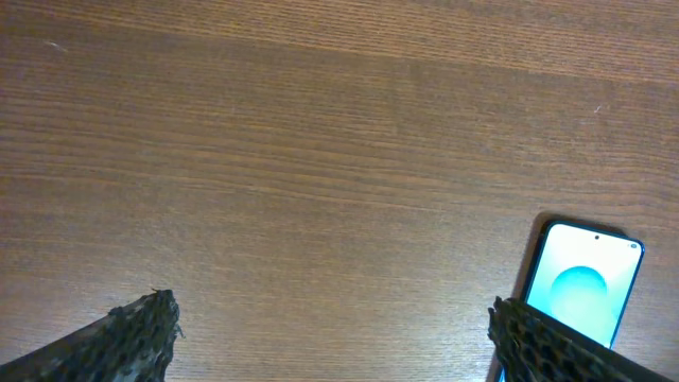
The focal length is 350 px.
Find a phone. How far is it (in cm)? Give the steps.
Pixel: (586, 263)
Edges: (533, 262), (629, 295)
Size in the image = sqrt((629 - 533)^2 + (295 - 262)^2) = 102 px
Actual size: about 7.9 cm
Depth = focal length * actual size / size in the image = 350 * 7.9 / 102 = 27.1 cm
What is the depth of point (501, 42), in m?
0.24
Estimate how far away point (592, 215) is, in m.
0.26
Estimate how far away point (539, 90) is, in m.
0.25
